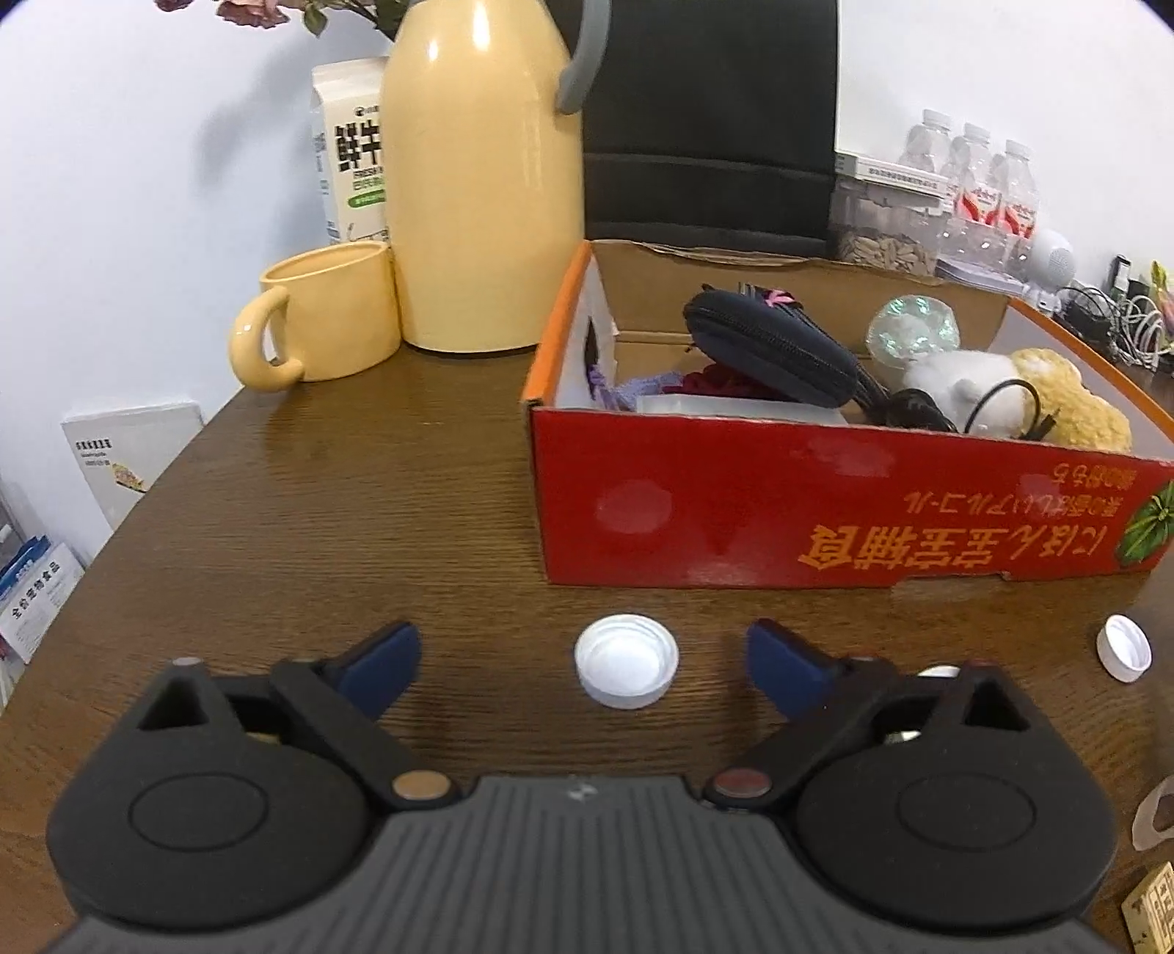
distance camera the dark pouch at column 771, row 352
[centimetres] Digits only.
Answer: 18.3
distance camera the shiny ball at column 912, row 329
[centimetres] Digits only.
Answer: 27.8
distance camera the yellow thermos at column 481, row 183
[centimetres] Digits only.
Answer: 29.0
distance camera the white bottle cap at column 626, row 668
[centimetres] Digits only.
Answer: 15.2
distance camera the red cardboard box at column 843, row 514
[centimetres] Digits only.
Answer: 15.9
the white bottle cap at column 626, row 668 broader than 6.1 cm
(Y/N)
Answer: N
